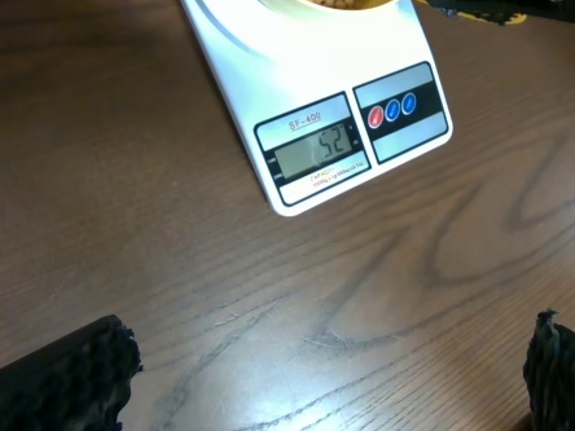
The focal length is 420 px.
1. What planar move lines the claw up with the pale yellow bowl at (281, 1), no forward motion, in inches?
1.1 in to the left / 2.7 in up
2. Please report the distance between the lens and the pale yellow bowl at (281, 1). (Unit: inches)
8.8 in
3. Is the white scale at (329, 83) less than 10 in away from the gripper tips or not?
yes
